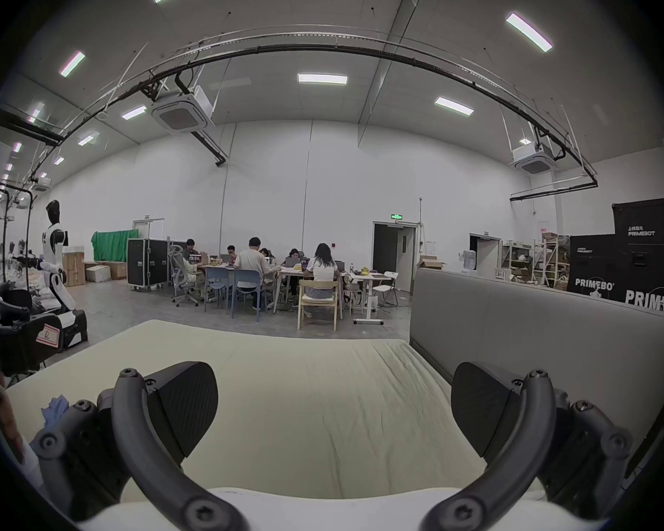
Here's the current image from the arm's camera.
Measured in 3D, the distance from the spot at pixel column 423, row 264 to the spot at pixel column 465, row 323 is 5.709m.
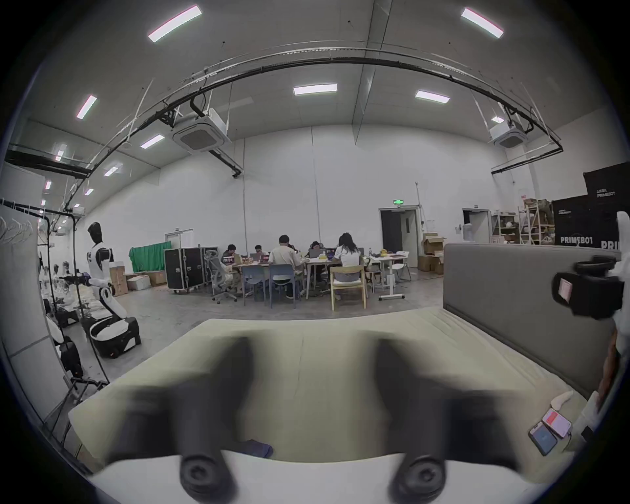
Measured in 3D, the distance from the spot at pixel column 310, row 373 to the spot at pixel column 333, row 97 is 6.420m.
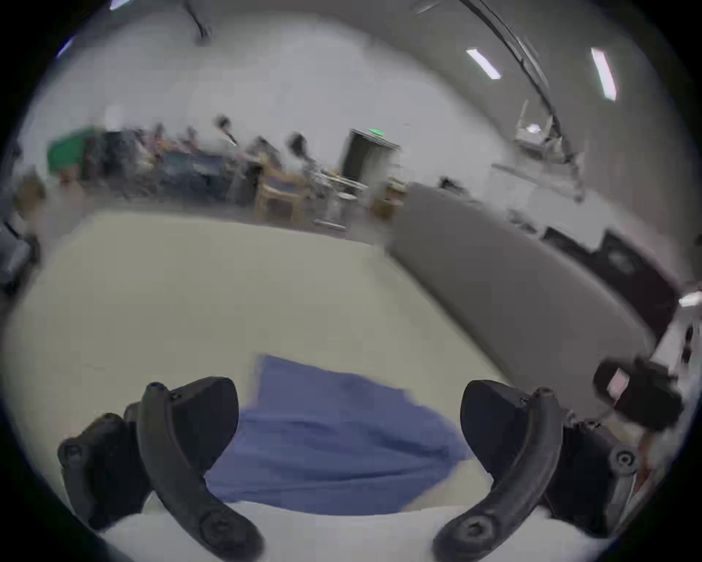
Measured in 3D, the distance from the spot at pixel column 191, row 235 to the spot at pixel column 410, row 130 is 6.674m.
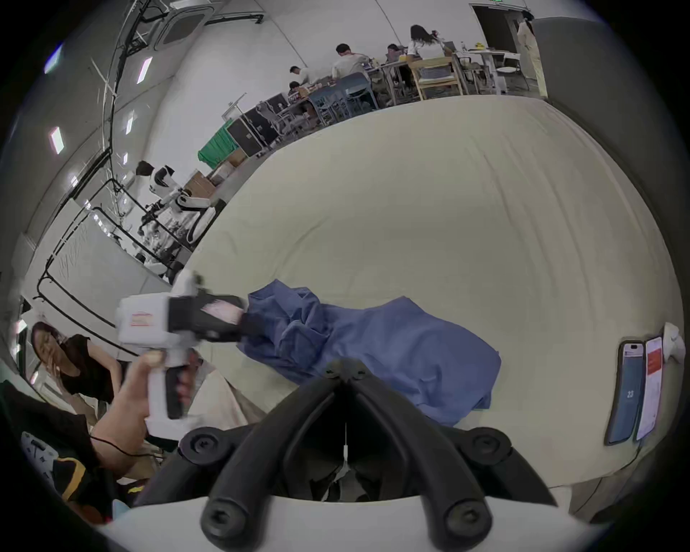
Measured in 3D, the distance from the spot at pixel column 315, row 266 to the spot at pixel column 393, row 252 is 0.170m.
